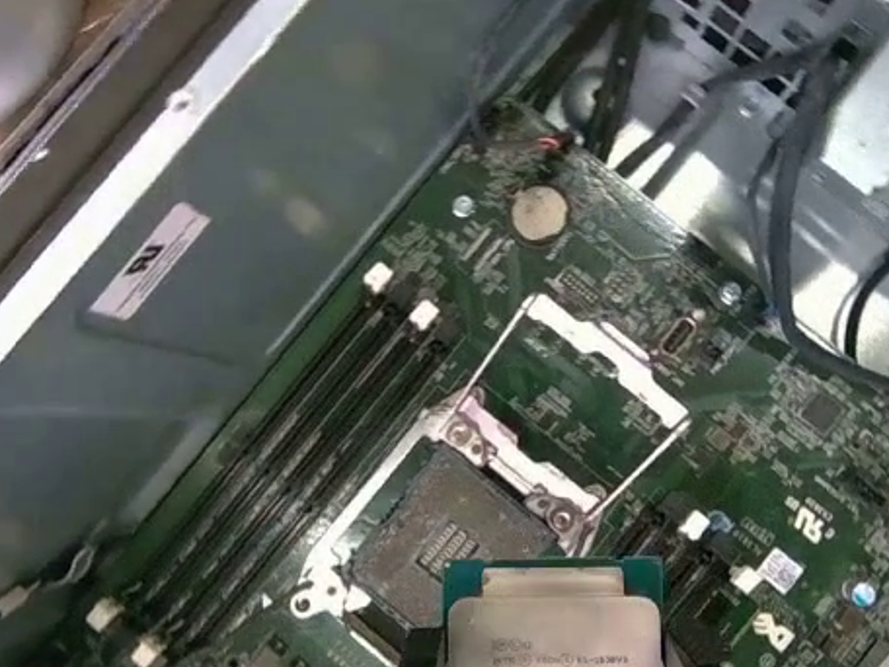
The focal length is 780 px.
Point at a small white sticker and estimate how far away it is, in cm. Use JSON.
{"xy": [117, 303], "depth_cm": 17.1}
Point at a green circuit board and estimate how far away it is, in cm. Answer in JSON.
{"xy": [798, 472], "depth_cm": 27.3}
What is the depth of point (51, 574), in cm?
24.6
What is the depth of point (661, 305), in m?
0.277
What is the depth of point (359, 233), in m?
0.268
